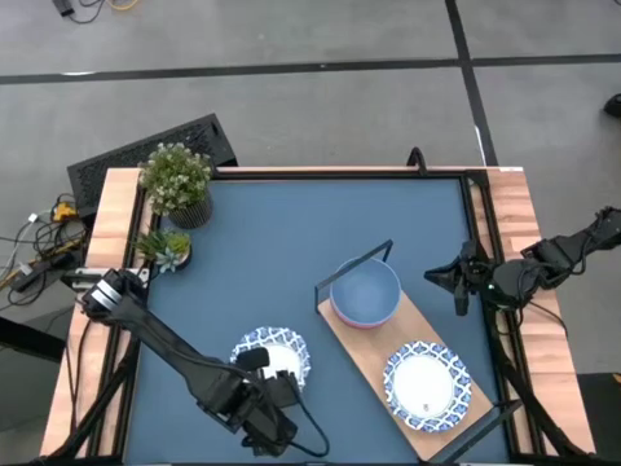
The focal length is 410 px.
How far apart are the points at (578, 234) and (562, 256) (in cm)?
7.8
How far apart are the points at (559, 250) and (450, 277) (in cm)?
20.0
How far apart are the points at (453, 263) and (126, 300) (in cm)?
63.0
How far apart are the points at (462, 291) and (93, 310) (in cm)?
64.6
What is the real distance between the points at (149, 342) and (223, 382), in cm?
12.3
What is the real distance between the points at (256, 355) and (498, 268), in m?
0.497
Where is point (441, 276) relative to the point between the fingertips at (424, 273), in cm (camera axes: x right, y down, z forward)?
2.4, 0.2, -3.8
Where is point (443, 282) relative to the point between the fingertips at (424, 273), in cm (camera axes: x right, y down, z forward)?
2.9, 1.6, -3.2
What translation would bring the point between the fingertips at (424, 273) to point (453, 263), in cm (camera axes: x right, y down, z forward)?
5.2, -2.5, -2.9
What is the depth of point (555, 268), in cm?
75.3
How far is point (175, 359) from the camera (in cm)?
59.9
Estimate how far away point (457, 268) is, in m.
0.868
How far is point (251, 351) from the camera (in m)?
0.780
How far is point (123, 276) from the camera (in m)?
0.683
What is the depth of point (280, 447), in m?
0.621
